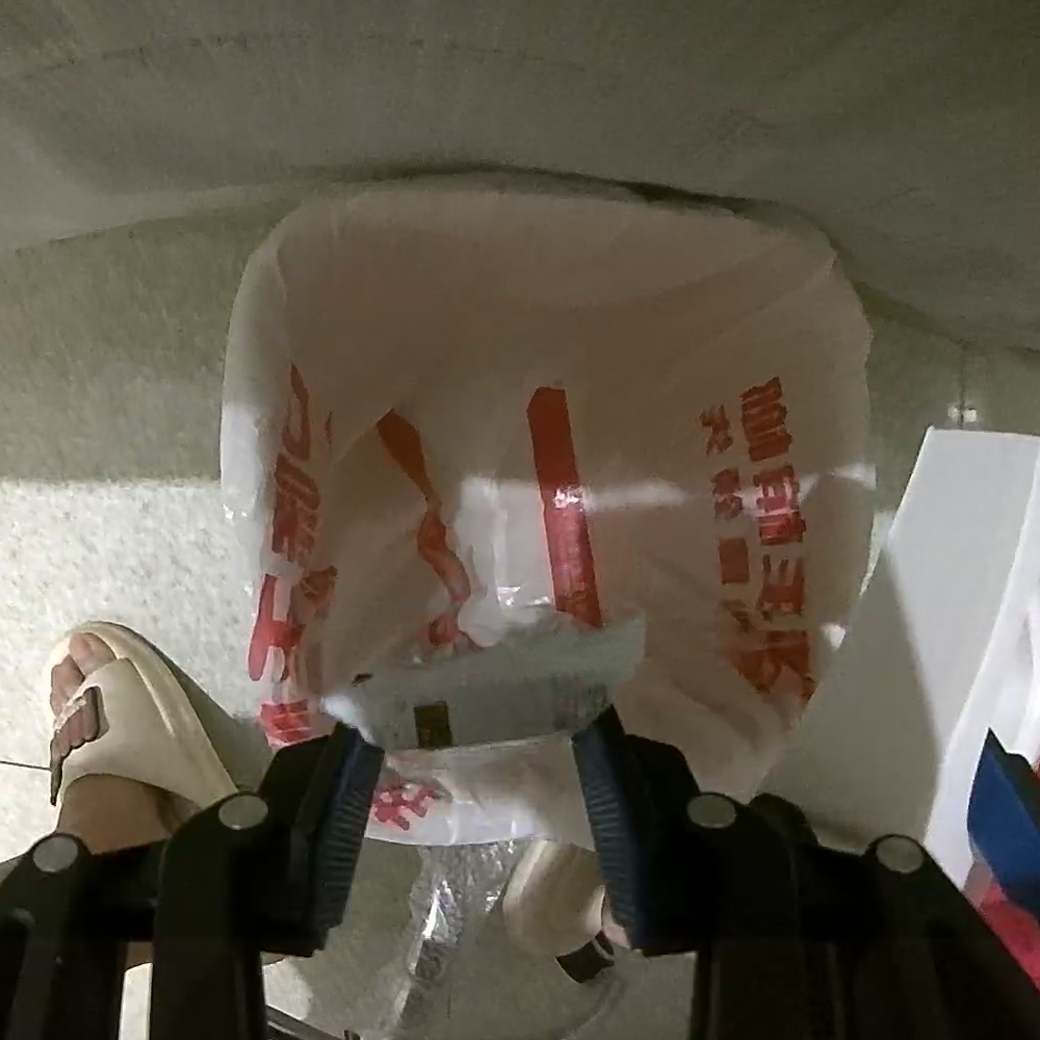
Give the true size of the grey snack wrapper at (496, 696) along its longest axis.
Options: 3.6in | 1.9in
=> 1.9in
